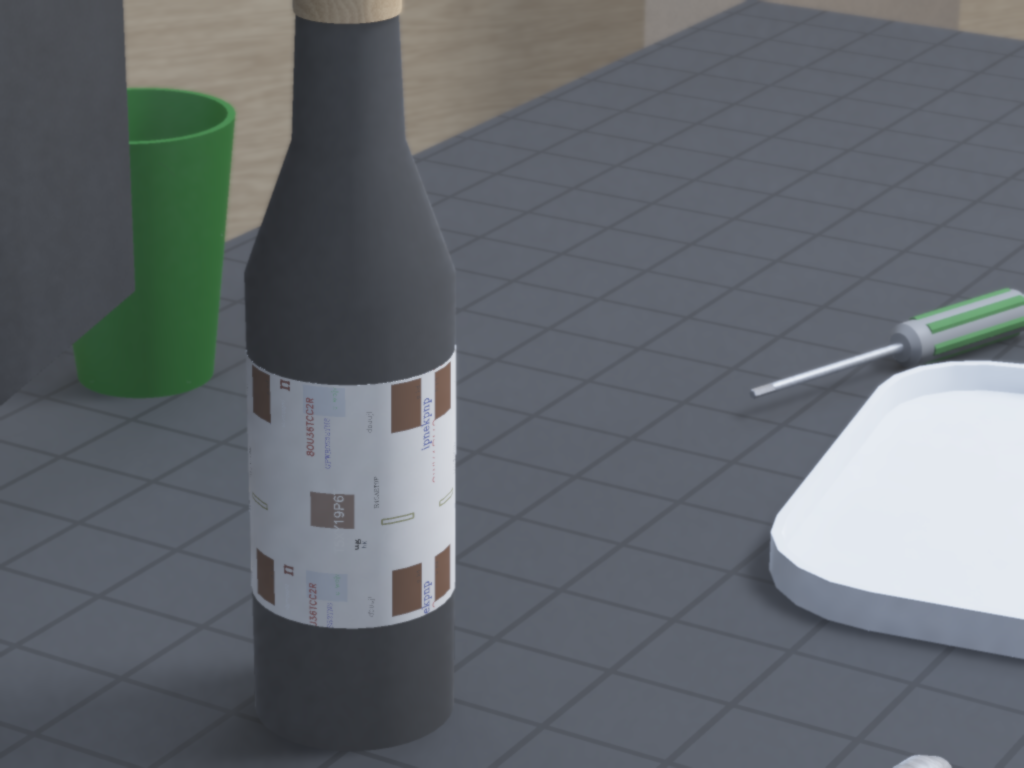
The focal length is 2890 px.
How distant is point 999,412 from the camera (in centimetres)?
108.4

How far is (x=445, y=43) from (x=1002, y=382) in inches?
100.32

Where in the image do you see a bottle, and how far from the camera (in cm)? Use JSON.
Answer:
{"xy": [351, 406], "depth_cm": 80.3}

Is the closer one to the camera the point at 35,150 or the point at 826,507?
the point at 35,150

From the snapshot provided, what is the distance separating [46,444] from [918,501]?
12.43 inches

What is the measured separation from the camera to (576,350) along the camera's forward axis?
1148 mm

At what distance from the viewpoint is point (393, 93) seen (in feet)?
2.600

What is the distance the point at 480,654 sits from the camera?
90.2 cm

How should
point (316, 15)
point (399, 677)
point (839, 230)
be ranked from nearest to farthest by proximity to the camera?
point (316, 15) → point (399, 677) → point (839, 230)

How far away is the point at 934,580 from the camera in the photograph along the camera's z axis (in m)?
0.948

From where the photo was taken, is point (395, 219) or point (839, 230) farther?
point (839, 230)

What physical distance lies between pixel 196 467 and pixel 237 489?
0.025 metres

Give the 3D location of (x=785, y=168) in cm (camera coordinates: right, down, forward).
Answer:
(13.0, -10.3, 137.6)

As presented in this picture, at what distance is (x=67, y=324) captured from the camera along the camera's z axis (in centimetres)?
86.4

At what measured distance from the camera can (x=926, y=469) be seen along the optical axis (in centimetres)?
103.3

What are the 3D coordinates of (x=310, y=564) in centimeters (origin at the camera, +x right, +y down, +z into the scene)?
(-5.7, 5.1, 82.3)

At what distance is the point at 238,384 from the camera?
1111 mm

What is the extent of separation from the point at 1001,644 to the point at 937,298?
0.328 meters
